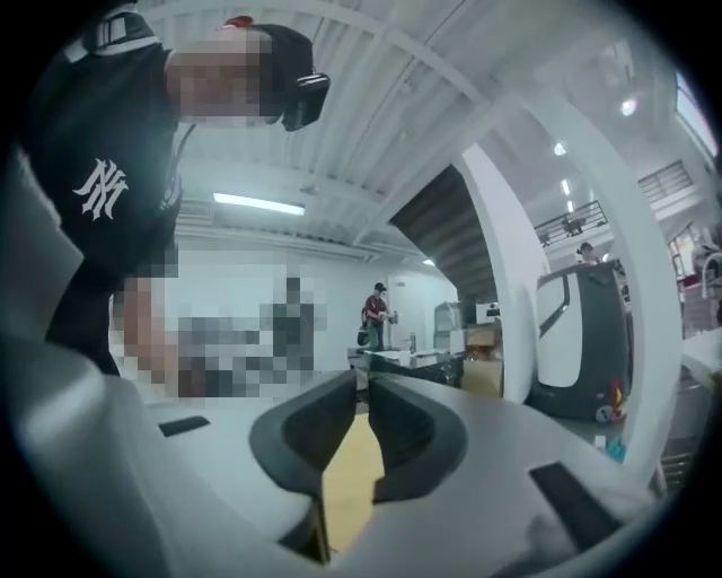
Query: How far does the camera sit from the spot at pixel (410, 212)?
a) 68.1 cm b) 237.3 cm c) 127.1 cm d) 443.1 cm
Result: b
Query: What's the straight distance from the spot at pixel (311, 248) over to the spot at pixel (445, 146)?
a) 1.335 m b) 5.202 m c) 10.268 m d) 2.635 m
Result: d
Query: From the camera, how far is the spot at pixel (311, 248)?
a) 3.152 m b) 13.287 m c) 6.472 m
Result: a
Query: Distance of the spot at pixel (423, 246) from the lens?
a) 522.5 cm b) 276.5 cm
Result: b
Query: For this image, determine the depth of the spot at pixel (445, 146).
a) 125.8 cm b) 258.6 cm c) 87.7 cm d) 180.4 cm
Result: a
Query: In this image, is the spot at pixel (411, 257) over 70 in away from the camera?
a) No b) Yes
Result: b
